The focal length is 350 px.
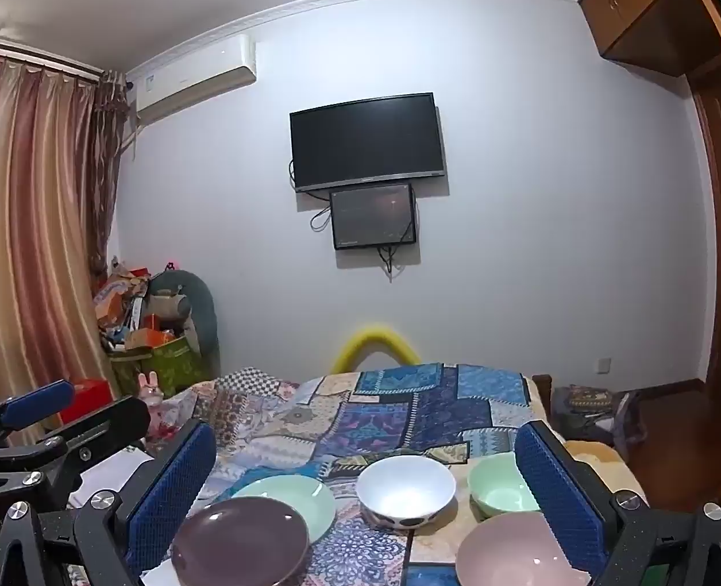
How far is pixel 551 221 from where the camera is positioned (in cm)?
157.0

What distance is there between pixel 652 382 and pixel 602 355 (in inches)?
18.92

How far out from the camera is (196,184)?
6.130ft

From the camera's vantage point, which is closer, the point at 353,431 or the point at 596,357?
the point at 353,431

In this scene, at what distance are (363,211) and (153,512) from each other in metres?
1.649

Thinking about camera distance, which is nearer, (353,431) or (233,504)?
(233,504)

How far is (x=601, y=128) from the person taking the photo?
56.85 inches

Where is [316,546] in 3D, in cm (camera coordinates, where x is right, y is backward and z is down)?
(-6.0, -38.3, 33.4)

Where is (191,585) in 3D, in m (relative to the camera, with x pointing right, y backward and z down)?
(-0.207, -0.279, 0.341)

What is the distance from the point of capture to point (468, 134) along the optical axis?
1589 mm

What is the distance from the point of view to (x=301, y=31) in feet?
5.396

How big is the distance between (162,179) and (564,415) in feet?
8.500

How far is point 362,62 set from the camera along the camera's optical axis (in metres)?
1.622

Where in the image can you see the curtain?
(18,231)

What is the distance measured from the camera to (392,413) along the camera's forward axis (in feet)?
2.957

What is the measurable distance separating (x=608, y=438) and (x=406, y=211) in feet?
4.627

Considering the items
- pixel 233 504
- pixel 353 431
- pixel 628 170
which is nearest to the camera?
pixel 233 504

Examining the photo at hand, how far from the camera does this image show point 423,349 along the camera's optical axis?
1.763 m
